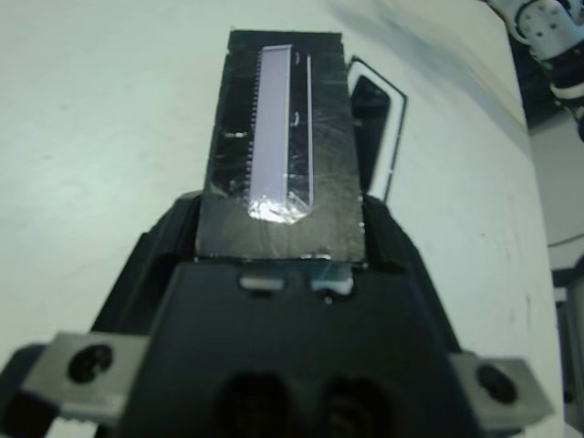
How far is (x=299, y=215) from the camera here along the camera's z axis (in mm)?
87

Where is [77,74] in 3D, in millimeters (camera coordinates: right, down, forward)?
(-106, -77, 139)

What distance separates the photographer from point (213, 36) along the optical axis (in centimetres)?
19.5

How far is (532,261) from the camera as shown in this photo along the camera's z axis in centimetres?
30.2

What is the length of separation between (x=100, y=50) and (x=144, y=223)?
0.10m

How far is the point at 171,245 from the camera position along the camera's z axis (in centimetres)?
7.8

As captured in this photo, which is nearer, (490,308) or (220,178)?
(220,178)

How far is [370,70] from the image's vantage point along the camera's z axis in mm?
278

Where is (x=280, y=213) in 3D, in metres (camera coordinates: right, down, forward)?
(0.001, -0.002, 0.087)

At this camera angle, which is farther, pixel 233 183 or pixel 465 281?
pixel 465 281

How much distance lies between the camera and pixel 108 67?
0.487ft

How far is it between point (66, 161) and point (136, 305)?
3.91 inches

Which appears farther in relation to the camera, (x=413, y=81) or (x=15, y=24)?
(x=413, y=81)

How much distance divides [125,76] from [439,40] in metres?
0.45

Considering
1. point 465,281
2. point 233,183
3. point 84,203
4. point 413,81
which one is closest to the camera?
point 233,183

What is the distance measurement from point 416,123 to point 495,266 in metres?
0.16

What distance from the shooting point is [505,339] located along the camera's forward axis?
23.5 cm

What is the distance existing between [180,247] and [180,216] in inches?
0.56

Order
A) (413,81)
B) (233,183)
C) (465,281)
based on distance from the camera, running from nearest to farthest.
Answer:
(233,183), (465,281), (413,81)

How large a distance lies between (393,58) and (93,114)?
318 mm

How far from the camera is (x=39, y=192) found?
0.377 feet

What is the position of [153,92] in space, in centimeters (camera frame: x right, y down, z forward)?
(-7.3, -7.5, 15.7)

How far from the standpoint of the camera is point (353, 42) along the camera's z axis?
0.927ft
